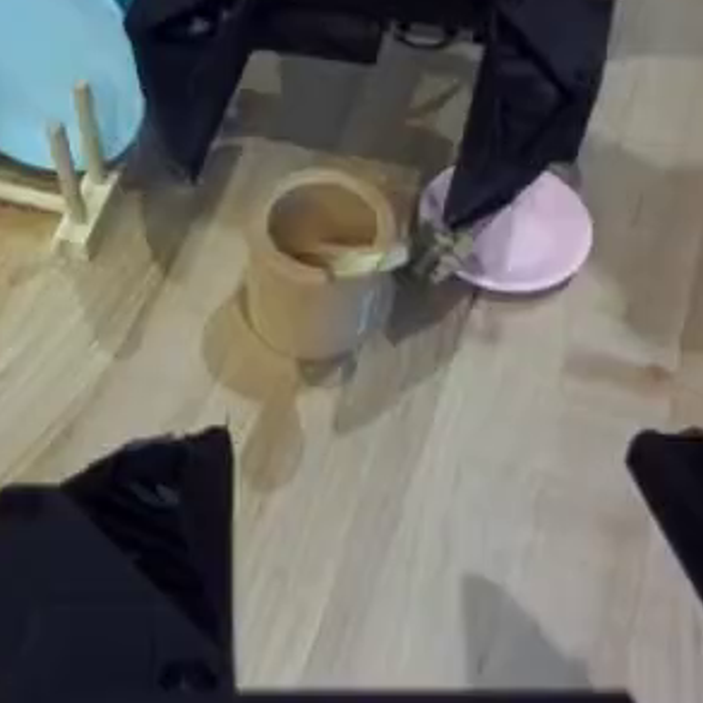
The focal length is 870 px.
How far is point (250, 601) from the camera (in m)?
0.33
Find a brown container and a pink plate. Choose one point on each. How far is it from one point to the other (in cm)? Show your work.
Brown container: at (325, 221), depth ≈ 37.0 cm
Pink plate: at (526, 257), depth ≈ 40.2 cm
Gap across the image ≈ 9.7 cm
Depth gap = 40.2 − 37.0 = 3.2 cm
Distance = √(gap across the image² + depth gap²) = √(9.7² + 3.2²) = 10.2 cm
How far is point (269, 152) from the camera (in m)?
0.44
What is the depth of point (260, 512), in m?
0.34
